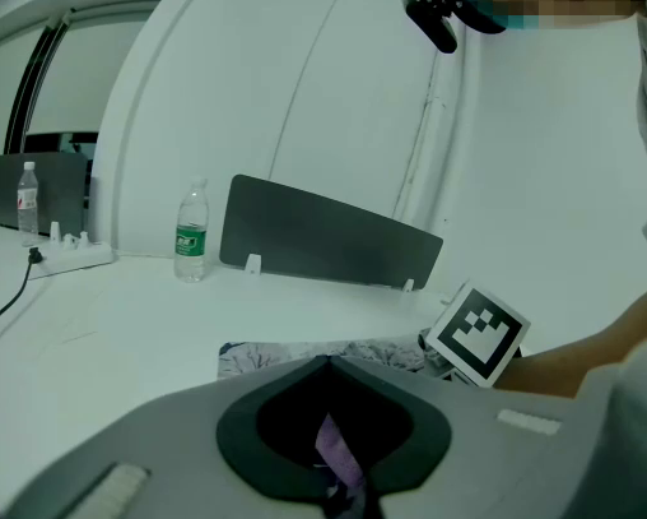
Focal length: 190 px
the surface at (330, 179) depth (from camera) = 63 centimetres.
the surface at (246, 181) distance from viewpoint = 43 centimetres.
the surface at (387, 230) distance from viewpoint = 62 centimetres.
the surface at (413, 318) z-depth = 52 centimetres.
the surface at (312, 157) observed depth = 58 centimetres.
